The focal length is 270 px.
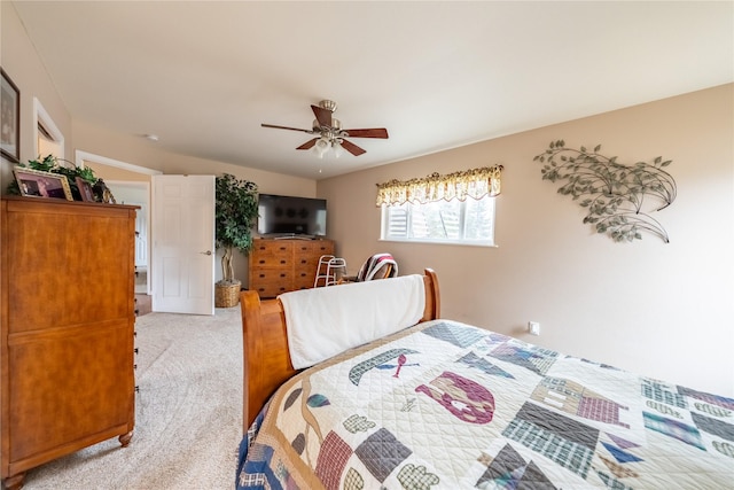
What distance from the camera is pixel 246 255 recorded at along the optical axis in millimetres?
4605

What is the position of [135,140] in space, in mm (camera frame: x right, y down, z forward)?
(-2827, -1277, 3242)

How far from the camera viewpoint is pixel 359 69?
5.78ft

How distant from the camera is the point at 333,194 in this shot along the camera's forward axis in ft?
16.2

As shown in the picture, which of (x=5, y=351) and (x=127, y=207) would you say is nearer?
(x=5, y=351)

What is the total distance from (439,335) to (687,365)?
1986 mm

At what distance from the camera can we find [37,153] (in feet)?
5.66

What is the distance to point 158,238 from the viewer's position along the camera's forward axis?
3.69m

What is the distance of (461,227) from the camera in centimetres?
329

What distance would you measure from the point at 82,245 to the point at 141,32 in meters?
1.23

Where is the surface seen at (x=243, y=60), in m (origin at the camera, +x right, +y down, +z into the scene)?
(-0.79, -1.19, 1.71)

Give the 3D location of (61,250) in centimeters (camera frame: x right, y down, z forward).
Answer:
(-146, 3, 127)

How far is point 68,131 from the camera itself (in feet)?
8.39

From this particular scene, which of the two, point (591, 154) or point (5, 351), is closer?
point (5, 351)

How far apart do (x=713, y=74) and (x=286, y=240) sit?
4.63 metres

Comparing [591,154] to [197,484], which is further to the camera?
[591,154]

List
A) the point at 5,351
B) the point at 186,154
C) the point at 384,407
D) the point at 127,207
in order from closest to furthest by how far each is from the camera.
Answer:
1. the point at 384,407
2. the point at 5,351
3. the point at 127,207
4. the point at 186,154

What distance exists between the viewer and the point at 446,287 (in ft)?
10.9

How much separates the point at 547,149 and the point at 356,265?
306 centimetres

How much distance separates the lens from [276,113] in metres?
2.41

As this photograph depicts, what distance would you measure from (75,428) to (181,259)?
8.89 ft

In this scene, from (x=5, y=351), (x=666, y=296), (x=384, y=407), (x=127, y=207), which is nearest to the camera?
(x=384, y=407)

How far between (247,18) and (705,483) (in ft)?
7.95
